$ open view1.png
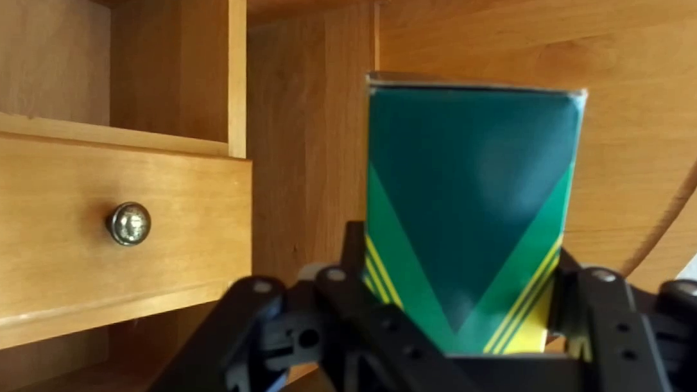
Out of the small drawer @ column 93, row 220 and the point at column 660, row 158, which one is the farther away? point at column 660, row 158
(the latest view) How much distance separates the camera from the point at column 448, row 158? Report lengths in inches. 4.8
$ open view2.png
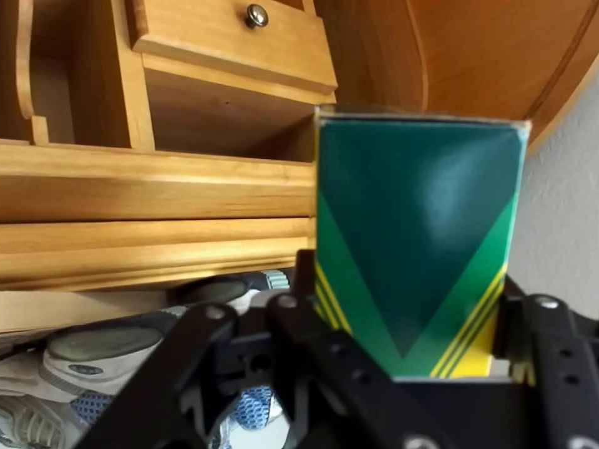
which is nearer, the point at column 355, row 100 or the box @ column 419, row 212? box @ column 419, row 212
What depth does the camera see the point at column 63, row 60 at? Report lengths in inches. 17.6
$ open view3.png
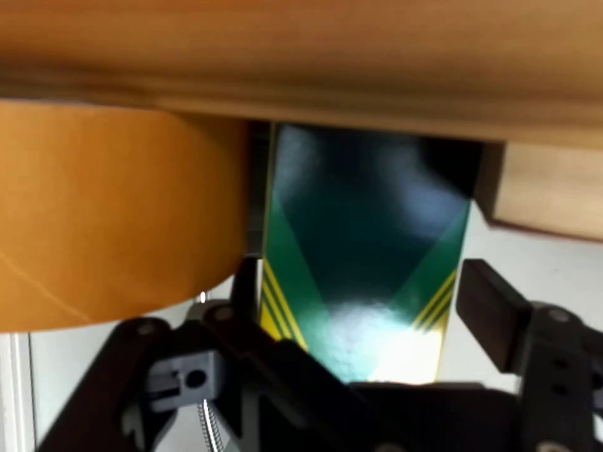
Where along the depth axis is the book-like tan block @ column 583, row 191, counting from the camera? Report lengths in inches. 3.7
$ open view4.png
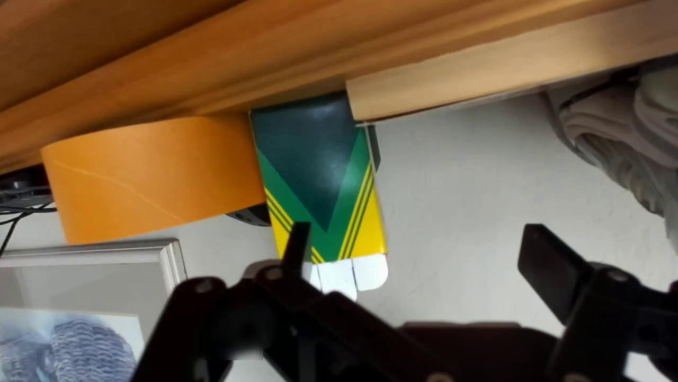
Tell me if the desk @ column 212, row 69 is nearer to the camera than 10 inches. yep
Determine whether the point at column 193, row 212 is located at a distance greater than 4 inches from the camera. yep
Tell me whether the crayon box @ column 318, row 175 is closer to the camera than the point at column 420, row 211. yep
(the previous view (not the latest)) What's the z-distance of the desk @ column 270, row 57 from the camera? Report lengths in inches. 3.0
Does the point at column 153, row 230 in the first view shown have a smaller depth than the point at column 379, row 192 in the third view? nope
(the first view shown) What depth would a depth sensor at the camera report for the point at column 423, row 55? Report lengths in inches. 14.8
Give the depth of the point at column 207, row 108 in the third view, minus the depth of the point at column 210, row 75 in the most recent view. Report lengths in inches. -2.5
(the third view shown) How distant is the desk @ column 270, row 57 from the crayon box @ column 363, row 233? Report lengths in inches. 2.6
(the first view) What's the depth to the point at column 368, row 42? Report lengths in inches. 15.6
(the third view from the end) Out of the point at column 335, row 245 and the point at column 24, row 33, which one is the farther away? point at column 24, row 33
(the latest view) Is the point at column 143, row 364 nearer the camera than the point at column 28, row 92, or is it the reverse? point at column 143, row 364
